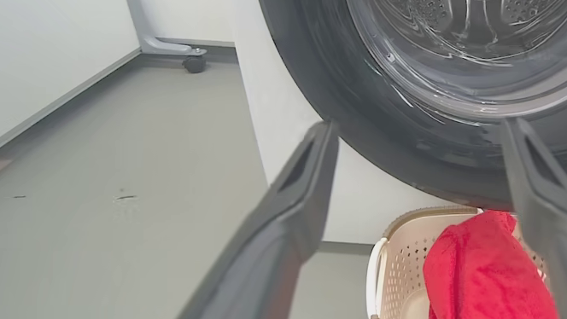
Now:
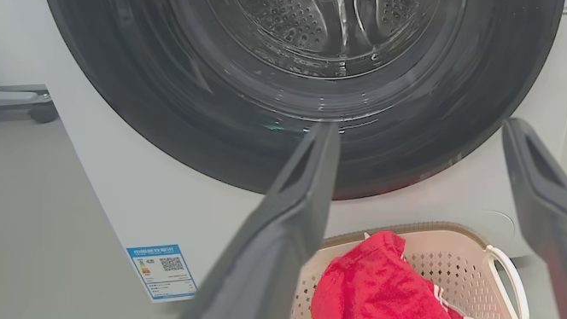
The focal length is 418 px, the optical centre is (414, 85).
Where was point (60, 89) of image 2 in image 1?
[246, 46]
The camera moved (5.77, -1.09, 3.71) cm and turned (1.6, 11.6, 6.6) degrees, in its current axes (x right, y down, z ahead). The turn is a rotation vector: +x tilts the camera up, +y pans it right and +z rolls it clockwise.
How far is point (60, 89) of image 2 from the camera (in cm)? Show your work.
In image 1: (246, 46)
Lens distortion: too large to triangulate
Estimated depth ≈ 43.9 cm
